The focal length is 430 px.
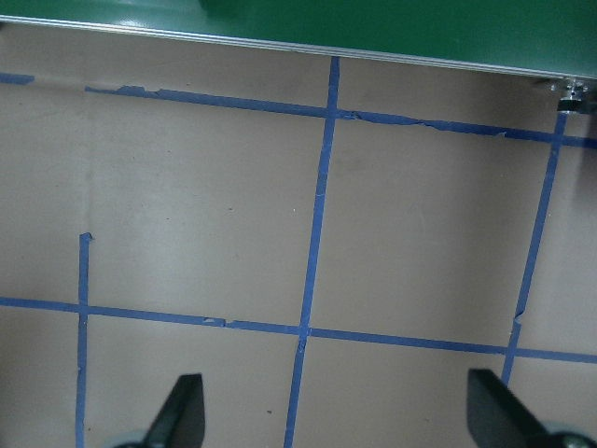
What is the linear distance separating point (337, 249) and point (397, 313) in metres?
0.101

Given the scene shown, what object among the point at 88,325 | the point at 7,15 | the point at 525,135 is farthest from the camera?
the point at 88,325

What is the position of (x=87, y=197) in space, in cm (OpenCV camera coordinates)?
(-22.5, -2.8, 45.8)

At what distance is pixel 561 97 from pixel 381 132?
0.170 meters

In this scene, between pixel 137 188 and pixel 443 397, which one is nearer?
pixel 137 188

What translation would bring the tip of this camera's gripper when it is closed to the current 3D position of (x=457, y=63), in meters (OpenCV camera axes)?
(0.121, -0.194, 0.206)

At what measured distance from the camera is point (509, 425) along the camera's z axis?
114mm

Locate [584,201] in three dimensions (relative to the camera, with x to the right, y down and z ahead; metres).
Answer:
(0.304, -0.025, 0.463)

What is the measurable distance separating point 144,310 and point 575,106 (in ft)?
1.584

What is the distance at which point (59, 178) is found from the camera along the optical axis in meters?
0.454

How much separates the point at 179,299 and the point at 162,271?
0.119ft

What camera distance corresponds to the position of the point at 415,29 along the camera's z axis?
0.363m

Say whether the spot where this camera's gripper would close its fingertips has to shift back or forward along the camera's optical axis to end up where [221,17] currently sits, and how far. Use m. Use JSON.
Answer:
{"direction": "forward", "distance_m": 0.199}

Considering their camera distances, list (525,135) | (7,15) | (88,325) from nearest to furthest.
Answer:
1. (7,15)
2. (525,135)
3. (88,325)

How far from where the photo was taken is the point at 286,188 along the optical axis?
458 millimetres

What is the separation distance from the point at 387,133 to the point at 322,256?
146 millimetres

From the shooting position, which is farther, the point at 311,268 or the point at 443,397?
the point at 443,397

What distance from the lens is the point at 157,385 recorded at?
49.9 cm

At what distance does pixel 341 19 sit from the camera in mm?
361

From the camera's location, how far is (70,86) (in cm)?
43.6

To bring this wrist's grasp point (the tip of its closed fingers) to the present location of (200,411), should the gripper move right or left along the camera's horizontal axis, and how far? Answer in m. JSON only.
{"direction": "left", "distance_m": 0.044}

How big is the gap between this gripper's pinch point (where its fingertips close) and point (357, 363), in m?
0.355

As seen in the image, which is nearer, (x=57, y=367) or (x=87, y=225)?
(x=87, y=225)

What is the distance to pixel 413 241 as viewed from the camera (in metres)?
0.470

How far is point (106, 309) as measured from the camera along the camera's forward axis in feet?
1.579

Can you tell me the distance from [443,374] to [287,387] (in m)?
0.180

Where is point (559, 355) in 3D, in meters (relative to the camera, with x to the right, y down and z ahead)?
(0.298, 0.151, 0.497)
